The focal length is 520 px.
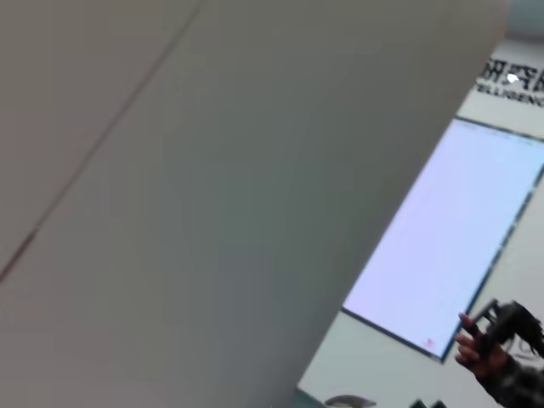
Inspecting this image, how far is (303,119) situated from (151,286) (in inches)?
10.37

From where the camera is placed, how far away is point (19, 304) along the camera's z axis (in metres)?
0.406

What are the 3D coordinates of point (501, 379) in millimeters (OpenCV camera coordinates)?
(437, 323, 974)

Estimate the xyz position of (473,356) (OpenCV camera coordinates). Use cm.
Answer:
(38.6, 28.1, 97.6)

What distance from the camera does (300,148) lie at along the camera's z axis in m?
0.638

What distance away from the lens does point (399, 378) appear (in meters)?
4.618

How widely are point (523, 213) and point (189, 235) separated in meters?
4.860

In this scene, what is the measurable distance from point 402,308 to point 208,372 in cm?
434.3

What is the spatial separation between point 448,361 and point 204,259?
4.492 meters

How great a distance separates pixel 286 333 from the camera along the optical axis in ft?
2.801

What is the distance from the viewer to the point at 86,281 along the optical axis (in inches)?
17.68

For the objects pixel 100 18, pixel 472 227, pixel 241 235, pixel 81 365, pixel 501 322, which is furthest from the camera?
pixel 472 227

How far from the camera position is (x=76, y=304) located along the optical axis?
451 millimetres

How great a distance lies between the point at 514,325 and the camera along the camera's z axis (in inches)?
38.90

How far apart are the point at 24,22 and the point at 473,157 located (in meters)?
5.147

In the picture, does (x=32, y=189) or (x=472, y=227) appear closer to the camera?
(x=32, y=189)

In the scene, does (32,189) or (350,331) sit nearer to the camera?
(32,189)

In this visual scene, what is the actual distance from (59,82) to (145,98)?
3.00 inches

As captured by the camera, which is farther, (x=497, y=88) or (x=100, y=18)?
(x=497, y=88)

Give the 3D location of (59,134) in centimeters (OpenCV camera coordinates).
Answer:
(-14.8, -5.1, 37.3)

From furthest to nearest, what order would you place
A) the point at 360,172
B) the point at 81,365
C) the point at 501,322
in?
the point at 501,322 → the point at 360,172 → the point at 81,365

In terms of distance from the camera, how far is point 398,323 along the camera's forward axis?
4.735 metres

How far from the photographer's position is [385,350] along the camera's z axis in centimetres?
472.1
